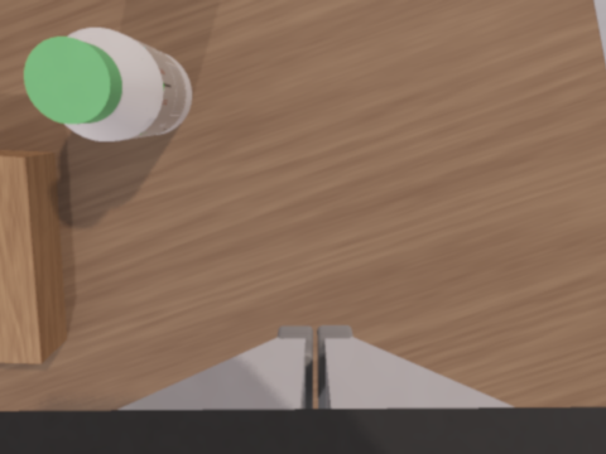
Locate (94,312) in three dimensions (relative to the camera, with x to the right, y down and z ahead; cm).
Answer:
(-12.8, 5.2, 30.5)

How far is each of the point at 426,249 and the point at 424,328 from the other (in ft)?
0.170

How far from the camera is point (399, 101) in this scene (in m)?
0.279

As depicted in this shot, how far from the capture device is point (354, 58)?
27.4cm

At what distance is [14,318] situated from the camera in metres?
0.272

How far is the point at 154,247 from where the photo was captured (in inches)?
11.68

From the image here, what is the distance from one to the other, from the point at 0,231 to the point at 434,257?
24.1 cm

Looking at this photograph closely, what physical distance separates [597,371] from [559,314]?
50 mm

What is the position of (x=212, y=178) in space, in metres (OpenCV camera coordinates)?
(-0.052, -0.028, 0.288)

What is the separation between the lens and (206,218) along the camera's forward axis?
293 mm

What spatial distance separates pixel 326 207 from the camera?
0.292 metres

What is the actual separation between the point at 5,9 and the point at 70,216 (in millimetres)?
115

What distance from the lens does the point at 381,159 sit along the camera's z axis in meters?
0.286

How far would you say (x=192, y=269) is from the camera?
0.300 metres
